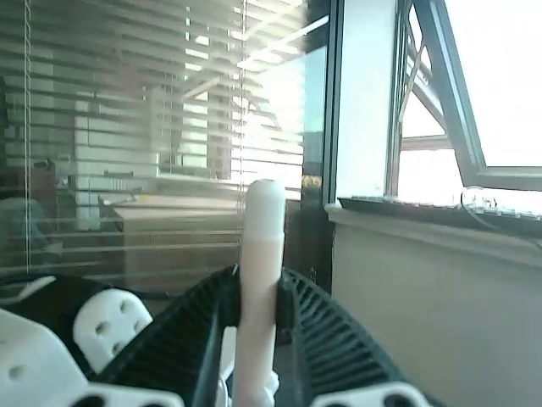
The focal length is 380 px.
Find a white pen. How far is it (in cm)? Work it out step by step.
Location: (260, 253)
Edge pixels: (241, 292), (276, 294)
Size in the image = √((276 − 241)² + (294 − 292)²) = 35 px
Physical size ≈ 1.1 cm
Depth = focal length × physical size / size in the image = 380 × 1.1 / 35 = 11.9 cm
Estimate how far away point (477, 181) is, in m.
0.916
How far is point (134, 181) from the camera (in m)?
0.613
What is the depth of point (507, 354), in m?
0.469
